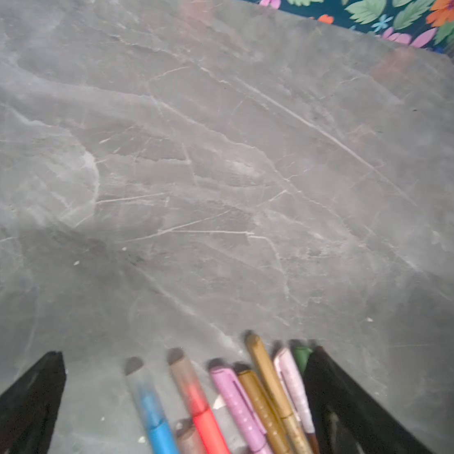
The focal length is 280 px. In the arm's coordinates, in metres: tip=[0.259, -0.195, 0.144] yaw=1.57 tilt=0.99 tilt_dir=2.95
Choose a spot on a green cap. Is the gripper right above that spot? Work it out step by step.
Green cap: pixel (300, 352)
Where the gripper would land: (133, 370)
Error right in the picture ≈ 0.146 m
Error up in the picture ≈ 0.012 m
Picture right, in the arm's axes = (cos(yaw), sin(yaw)) = (cos(1.57), sin(1.57)) = (0.001, 1.000)
Picture up, in the arm's axes = (-sin(yaw), cos(yaw)) = (-1.000, 0.001)
Move = error right × picture right + error up × picture up = 0.146 × (0.001, 1.000) + 0.012 × (-1.000, 0.001) = (-0.012, 0.146) m
Target = tip + move = (0.259, -0.195) + (-0.012, 0.146) = (0.247, -0.049) m
Length of the move = √((-0.012)² + 0.146²) = 0.146 m
Lined up (within 0.02 m)? 0.146 ≥ 0.02, so no
